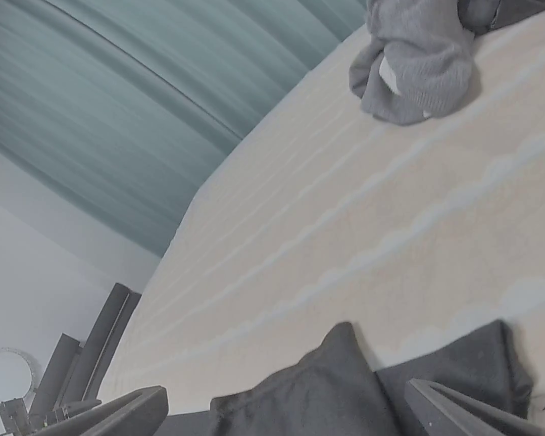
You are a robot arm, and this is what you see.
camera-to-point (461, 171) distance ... 159 millimeters.
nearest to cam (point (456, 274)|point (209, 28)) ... Point (456, 274).
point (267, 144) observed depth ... 757 millimeters.
